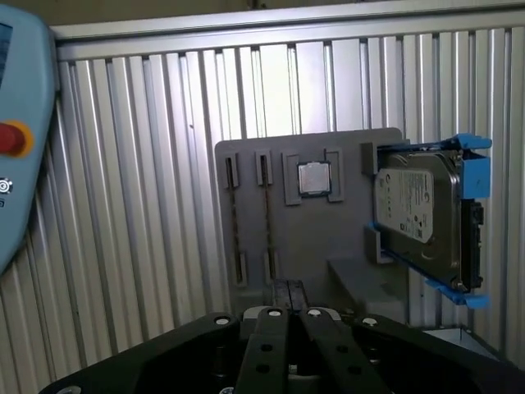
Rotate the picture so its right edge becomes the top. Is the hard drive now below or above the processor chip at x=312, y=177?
Above.
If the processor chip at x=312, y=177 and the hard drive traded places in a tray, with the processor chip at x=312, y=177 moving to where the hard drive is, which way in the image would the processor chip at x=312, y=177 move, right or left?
Right.
